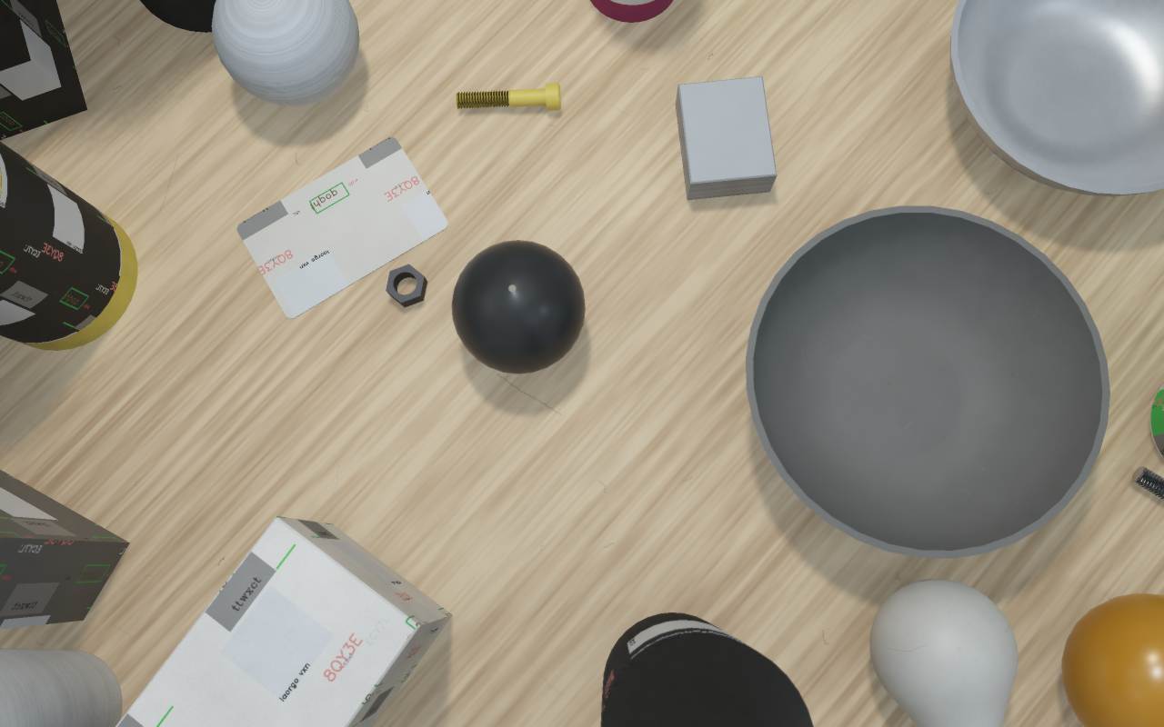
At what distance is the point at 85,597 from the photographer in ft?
1.32

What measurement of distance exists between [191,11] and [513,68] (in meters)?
0.15

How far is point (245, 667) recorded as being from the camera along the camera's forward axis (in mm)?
333

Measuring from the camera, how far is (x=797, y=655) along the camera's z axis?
39.9cm

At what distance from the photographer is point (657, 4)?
452 millimetres

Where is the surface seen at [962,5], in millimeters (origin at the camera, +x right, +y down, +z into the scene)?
(166, -157, 415)

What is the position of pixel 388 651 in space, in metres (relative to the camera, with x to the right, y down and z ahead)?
(-0.068, 0.101, 0.333)

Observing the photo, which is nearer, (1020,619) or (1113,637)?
(1113,637)

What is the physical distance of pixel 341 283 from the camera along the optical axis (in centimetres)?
43.7

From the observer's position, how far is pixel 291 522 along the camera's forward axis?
354 millimetres

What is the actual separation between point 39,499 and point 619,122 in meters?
0.31

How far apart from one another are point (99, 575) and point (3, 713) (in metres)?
0.10

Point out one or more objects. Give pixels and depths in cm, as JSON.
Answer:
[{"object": "card", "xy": [342, 227], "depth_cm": 44.3}, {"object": "block", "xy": [725, 138], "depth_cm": 42.6}]

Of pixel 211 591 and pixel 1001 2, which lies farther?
pixel 1001 2

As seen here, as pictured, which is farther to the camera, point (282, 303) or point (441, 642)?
point (282, 303)

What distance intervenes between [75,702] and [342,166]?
0.826 feet

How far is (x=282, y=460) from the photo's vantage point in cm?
42.2

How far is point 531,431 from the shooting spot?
0.42 metres
